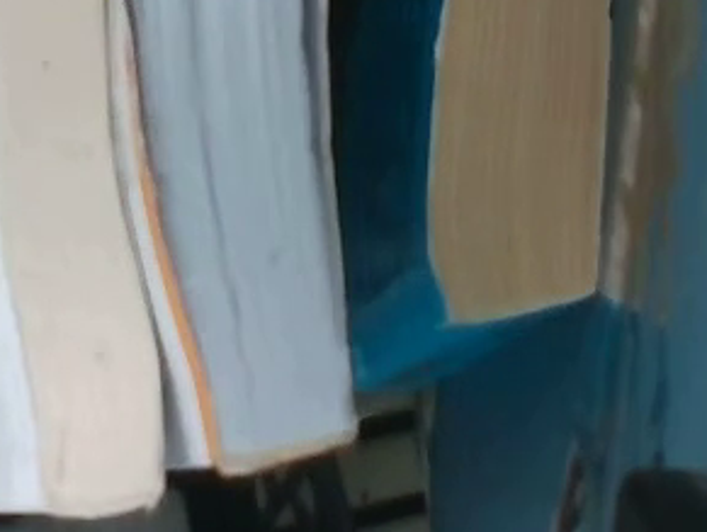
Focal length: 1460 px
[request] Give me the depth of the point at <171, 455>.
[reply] 14.6 cm
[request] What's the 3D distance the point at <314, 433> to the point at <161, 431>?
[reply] 1.5 cm
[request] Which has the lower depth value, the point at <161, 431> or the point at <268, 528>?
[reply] The point at <161, 431>
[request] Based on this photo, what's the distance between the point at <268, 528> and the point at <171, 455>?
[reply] 23.5 cm
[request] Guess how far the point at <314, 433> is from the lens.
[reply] 14.5 cm
